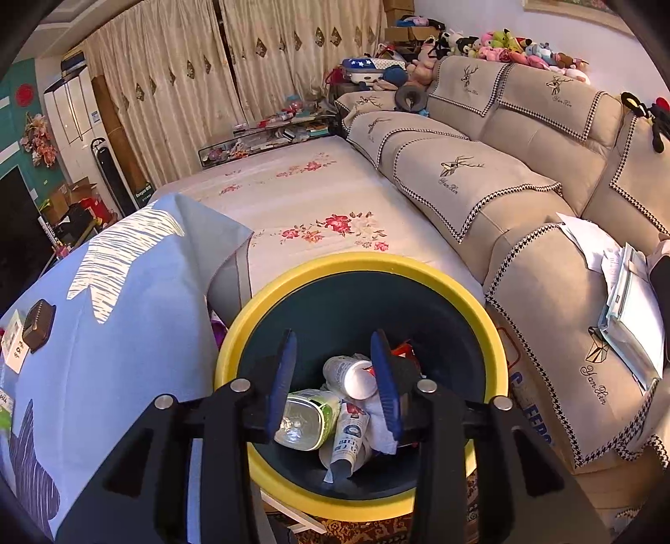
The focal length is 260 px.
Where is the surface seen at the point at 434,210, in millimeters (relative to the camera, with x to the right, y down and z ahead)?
(391, -244, 911)

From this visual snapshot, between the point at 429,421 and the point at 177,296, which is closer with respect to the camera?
the point at 429,421

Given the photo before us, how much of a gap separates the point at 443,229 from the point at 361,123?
1.022 meters

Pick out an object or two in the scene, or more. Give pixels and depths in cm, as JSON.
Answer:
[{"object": "yellow-rimmed bin", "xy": [360, 261], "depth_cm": 25.3}]

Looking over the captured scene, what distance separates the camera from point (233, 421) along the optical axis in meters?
0.061

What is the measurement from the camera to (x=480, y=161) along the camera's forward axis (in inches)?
32.11

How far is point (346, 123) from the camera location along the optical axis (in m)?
1.650

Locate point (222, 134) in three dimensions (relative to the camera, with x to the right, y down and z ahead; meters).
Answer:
(-1.125, -1.436, 2.191)

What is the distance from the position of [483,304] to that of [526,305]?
205 mm

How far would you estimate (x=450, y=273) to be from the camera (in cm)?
83.9

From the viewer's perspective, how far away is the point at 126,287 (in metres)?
0.200

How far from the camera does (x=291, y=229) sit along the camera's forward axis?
1.133 metres

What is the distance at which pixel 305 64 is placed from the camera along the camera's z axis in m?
1.874

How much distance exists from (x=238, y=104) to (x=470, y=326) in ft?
9.136

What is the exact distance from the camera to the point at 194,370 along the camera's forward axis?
15.7 cm

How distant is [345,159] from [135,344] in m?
1.738

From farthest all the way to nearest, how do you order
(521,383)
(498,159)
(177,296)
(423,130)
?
(423,130)
(498,159)
(521,383)
(177,296)
